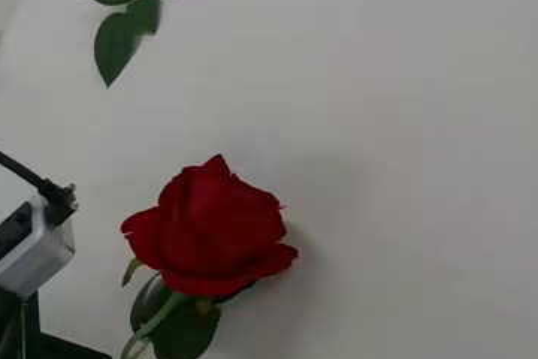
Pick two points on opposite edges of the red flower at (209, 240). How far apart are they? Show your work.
Actual size ≈ 7.5 cm
Endpoints: (165, 280), (266, 191)
Size in the image = √((266 − 165)² + (280 − 191)²) = 135 px
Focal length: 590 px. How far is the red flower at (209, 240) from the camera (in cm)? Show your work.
Distance = focal length × actual size ÷ size in the image = 590 × 7.5 ÷ 135 = 32.8 cm
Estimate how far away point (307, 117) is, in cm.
39.1
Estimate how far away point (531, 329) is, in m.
0.264
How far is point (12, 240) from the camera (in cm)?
29.1
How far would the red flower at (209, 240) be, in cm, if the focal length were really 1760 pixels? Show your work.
Distance = focal length × actual size ÷ size in the image = 1760 × 7.5 ÷ 135 = 97.8 cm
